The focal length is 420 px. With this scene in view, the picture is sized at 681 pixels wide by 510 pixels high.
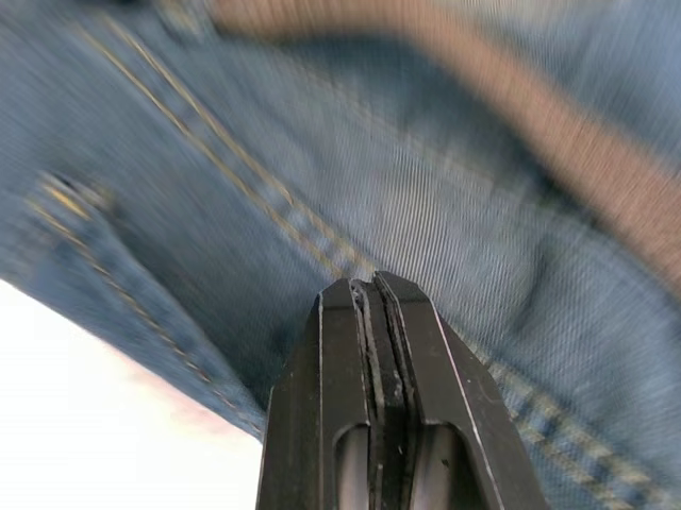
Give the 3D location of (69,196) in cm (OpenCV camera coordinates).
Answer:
(-6.1, -1.3, 9.3)

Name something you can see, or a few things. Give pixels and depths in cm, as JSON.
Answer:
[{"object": "belt", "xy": [375, 291], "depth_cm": 8.3}]

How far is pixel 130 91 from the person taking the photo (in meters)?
0.107

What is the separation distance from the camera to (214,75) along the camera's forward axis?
11.3cm

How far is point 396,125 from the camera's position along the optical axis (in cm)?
11.4

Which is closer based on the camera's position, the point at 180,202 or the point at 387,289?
the point at 387,289

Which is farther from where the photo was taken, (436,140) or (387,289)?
(436,140)

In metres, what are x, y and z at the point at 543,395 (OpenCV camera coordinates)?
(0.045, 0.032, 0.091)

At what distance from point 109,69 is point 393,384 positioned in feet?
0.347

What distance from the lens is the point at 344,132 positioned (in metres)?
0.113

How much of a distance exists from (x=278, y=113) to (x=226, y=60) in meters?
0.021

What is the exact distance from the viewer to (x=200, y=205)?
102 mm

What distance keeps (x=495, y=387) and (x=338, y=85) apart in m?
0.088

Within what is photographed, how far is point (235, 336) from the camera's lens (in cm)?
9.6

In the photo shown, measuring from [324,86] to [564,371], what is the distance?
0.307 ft

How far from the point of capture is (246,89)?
0.370 ft

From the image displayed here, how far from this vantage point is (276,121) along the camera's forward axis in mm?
112
